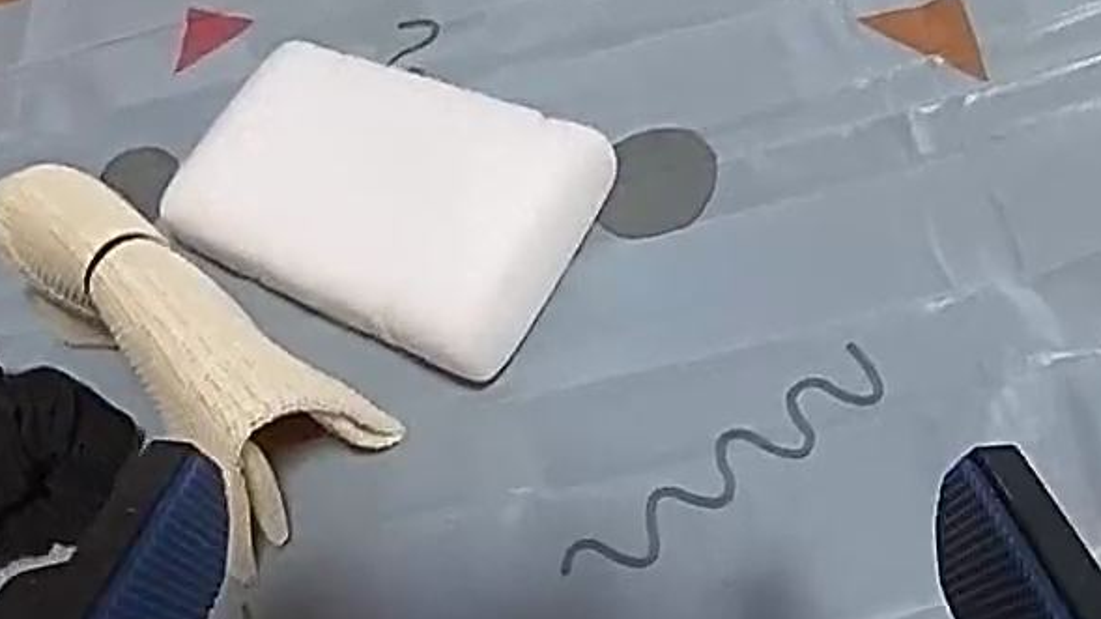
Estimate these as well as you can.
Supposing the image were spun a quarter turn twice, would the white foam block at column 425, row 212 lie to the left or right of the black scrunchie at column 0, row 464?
left

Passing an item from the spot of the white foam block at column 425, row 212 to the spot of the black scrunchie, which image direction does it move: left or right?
left

